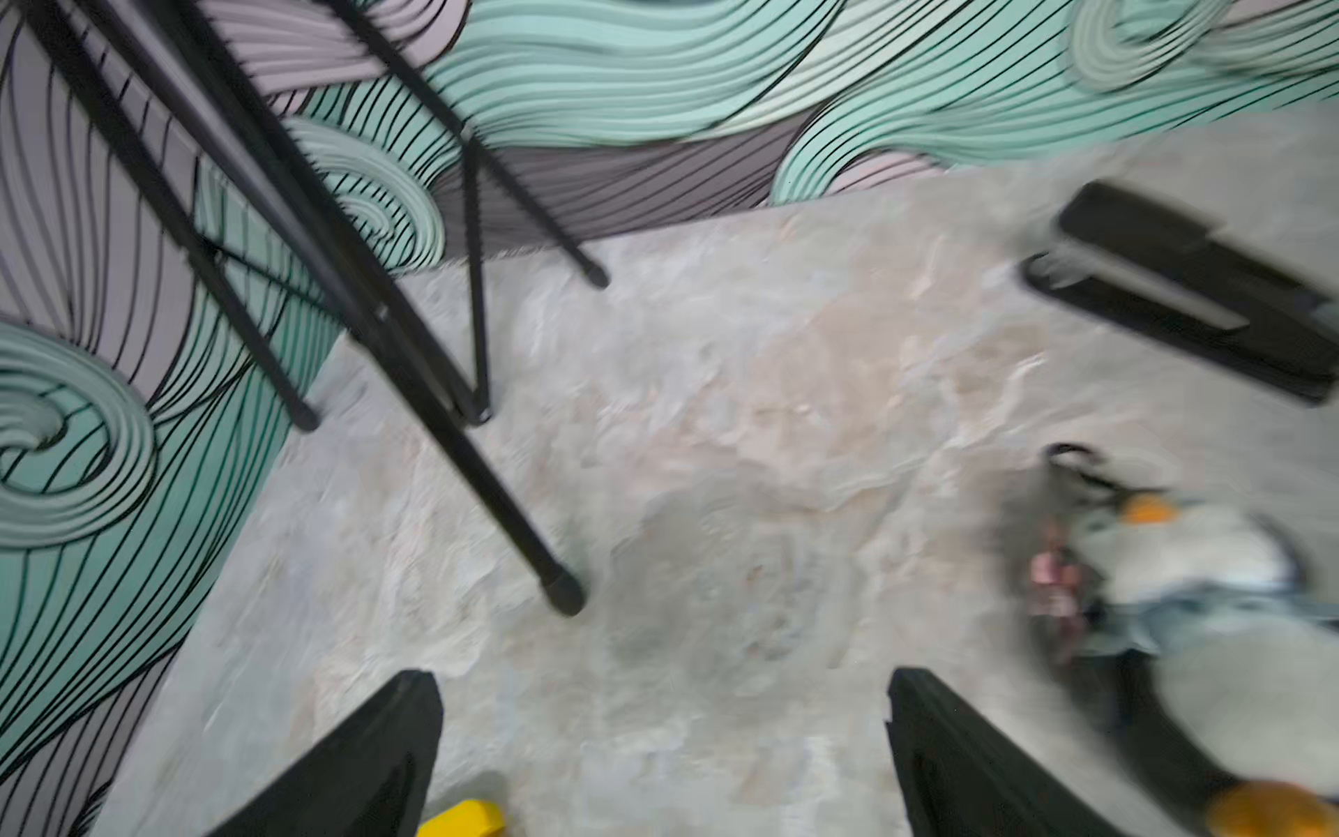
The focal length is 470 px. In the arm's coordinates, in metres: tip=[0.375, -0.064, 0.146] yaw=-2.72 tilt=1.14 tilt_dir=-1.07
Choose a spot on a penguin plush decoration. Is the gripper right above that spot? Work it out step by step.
Penguin plush decoration: pixel (1183, 669)
Going straight down, the gripper lands at: (721, 759)
Offset right in the image ≈ 0.192 m
Offset up in the image ≈ 0.025 m
Image right, in the arm's axes = (cos(yaw), sin(yaw)) = (cos(-2.72), sin(-2.72)) = (-0.912, -0.409)
Image up, in the arm's axes = (-sin(yaw), cos(yaw)) = (0.409, -0.912)
Move = offset right * image right + offset up * image up = 0.192 * (-0.912, -0.409) + 0.025 * (0.409, -0.912) = (-0.165, -0.101) m
New position = tip + move = (0.375, -0.064) + (-0.165, -0.101) = (0.210, -0.165) m
Distance to move = sqrt((-0.165)^2 + (-0.101)^2) = 0.193 m
Lined up (within 0.02 m)? 0.193 >= 0.02, so no
